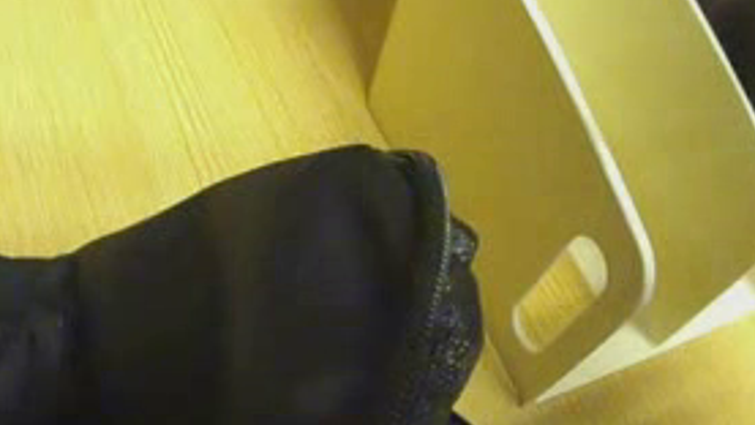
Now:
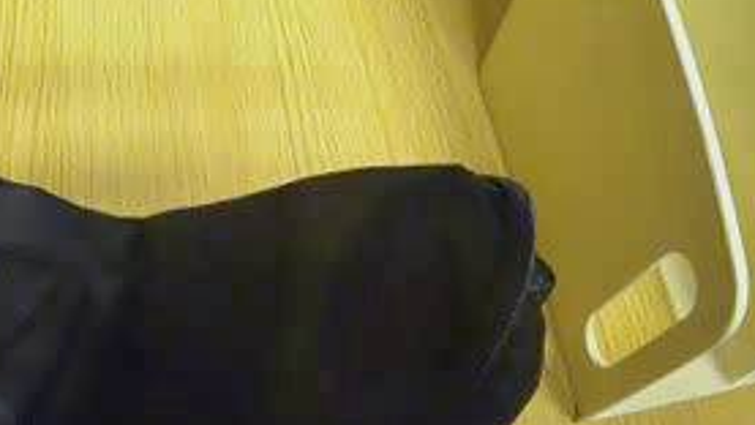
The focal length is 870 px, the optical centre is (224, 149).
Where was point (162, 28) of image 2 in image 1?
[60, 97]
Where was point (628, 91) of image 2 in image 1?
[511, 97]
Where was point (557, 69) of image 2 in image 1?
[439, 85]
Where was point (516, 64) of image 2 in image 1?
[401, 86]
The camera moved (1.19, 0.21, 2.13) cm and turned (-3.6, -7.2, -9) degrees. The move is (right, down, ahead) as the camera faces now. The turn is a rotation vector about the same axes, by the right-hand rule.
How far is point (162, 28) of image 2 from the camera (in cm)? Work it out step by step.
In image 1: (60, 97)
Lens distortion: too large to triangulate
Estimated depth ≈ 48.3 cm
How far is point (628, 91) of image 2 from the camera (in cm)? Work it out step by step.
In image 1: (511, 97)
Lens distortion: too large to triangulate
Estimated depth ≈ 33.1 cm
